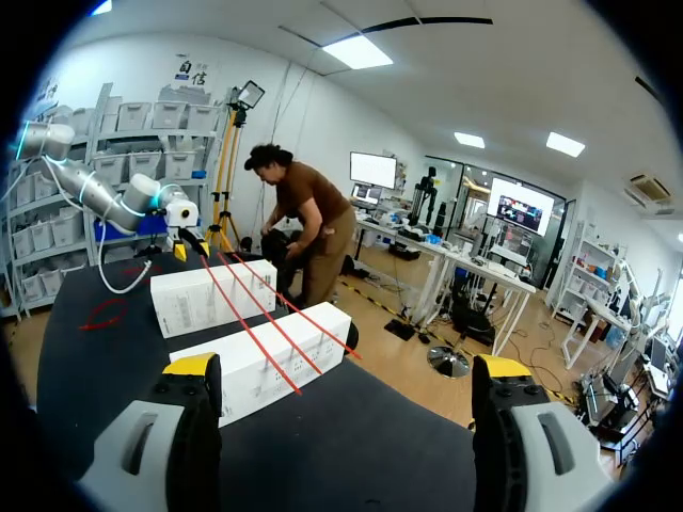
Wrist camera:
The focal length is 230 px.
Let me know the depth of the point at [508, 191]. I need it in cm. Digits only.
151.0
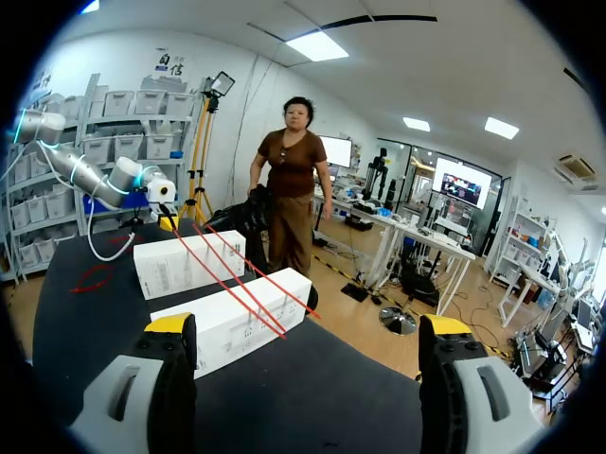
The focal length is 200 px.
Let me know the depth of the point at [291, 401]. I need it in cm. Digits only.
22.0
